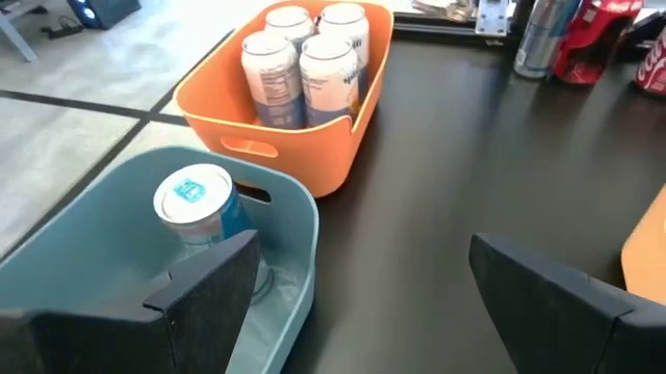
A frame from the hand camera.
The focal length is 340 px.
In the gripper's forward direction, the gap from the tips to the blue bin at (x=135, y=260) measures 0.18 m.
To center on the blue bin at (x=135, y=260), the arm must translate left.
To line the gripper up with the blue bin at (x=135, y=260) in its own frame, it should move 0.20 m to the left and 0.12 m down.
